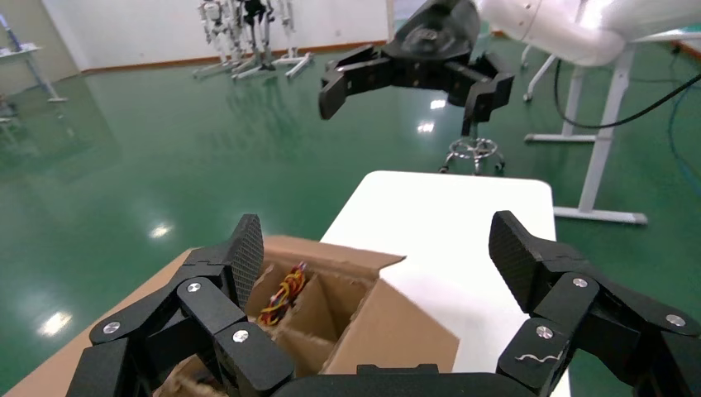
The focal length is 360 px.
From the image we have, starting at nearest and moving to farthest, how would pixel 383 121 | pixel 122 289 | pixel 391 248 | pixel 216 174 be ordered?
pixel 391 248 → pixel 122 289 → pixel 216 174 → pixel 383 121

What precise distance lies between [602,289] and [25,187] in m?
4.327

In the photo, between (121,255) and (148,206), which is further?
(148,206)

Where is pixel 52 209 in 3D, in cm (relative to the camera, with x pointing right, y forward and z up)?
(-239.5, 285.5, -6.0)

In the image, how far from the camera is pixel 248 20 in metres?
5.110

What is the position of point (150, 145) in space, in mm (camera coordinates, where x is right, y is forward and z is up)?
(-2087, 3710, 592)

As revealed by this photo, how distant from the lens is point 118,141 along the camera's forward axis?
12.735 feet

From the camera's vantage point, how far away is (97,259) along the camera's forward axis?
7.467ft

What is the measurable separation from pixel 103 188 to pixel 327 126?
2055 millimetres

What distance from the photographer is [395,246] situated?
932 millimetres

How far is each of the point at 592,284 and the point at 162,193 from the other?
3204mm

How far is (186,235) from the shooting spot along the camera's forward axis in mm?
2388

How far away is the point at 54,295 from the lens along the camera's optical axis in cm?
204.9

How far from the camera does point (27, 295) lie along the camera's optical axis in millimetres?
2070

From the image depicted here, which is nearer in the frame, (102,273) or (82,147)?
(102,273)

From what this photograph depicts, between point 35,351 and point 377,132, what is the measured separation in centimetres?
274.7

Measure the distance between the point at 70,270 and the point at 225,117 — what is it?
2393 millimetres

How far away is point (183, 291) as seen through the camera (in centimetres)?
10.3

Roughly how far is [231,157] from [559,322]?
3404mm

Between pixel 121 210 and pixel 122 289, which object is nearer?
pixel 122 289

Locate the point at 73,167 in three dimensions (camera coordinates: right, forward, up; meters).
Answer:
(-2.698, 3.458, 0.337)

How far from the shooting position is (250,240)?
142 mm

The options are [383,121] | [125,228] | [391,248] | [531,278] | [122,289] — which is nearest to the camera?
[531,278]
